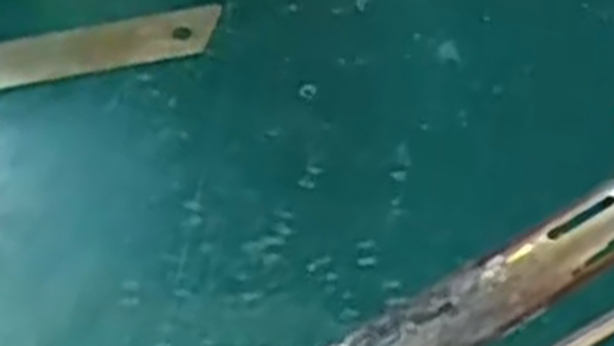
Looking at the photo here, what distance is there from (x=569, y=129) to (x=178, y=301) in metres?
0.120

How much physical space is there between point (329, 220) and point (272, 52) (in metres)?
0.060

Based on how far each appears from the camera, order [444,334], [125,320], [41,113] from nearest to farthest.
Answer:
1. [444,334]
2. [125,320]
3. [41,113]

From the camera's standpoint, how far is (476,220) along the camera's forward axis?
30.4cm

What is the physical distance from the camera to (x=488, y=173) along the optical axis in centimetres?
31.4

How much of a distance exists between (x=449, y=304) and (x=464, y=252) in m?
0.116

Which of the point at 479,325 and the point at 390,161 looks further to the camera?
the point at 390,161

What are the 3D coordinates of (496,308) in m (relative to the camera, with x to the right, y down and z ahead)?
(0.031, 0.022, 0.185)

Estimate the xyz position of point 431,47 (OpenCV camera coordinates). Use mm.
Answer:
(37, -37, 334)

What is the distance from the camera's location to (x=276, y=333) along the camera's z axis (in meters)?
0.284

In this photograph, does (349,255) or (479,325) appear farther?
(349,255)

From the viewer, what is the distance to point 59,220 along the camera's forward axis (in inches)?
11.89

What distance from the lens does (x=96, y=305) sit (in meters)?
0.287

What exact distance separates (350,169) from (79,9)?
9.9 cm

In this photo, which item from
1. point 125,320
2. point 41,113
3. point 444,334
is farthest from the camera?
point 41,113

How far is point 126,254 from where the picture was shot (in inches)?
11.65

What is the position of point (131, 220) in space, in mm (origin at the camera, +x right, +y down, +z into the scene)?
(-47, 13, 302)

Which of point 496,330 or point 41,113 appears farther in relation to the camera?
point 41,113

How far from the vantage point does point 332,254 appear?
0.296 meters

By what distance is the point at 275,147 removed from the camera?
315 mm

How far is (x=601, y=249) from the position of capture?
186 mm

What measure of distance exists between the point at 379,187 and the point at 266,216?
0.032 metres

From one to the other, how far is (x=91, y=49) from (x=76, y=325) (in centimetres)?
8.8
